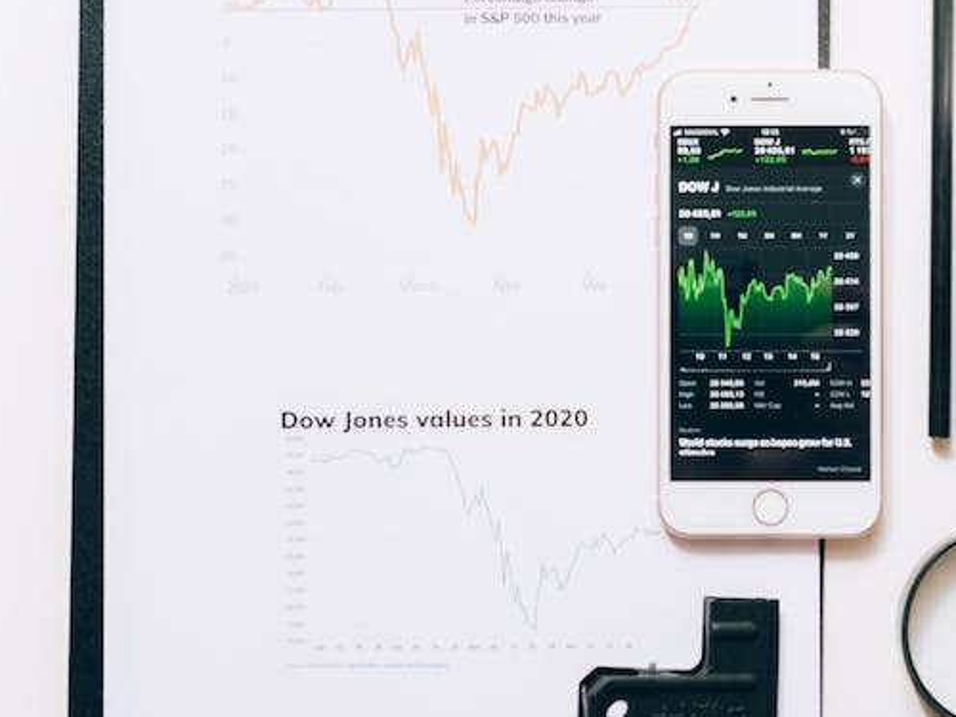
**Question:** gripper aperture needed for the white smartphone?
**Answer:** approx. 6.7 centimetres

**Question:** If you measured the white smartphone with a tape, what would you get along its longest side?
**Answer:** approx. 13.8 centimetres

